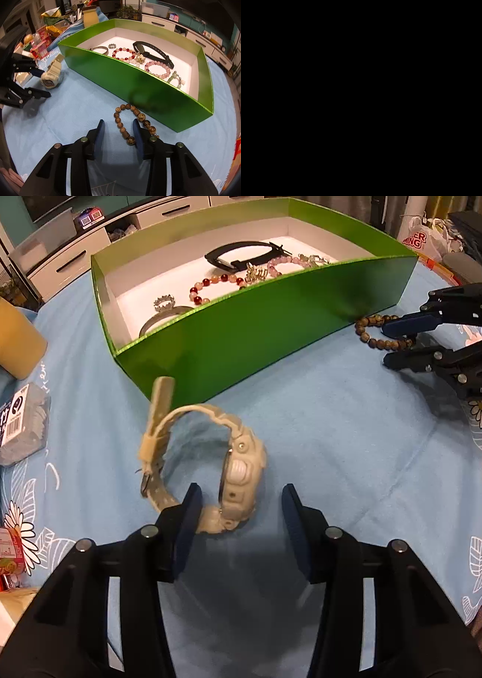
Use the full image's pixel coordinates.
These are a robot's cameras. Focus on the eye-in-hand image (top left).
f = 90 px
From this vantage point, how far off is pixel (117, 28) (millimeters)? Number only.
251
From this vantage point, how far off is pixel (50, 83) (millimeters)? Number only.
151
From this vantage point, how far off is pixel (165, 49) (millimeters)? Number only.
214
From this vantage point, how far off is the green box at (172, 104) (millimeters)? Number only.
83
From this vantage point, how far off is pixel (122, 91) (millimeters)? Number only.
129
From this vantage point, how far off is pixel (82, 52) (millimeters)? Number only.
112
